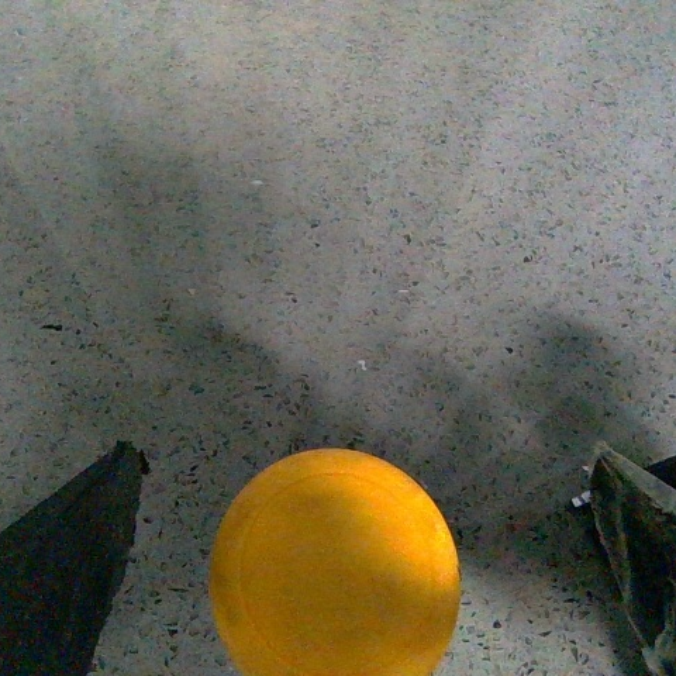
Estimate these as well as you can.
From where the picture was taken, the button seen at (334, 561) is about 7.9 centimetres away.
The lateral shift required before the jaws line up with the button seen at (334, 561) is 0.6 centimetres to the left.
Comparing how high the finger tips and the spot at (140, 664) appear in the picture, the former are higher.
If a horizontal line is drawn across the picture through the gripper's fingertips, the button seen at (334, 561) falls below it.
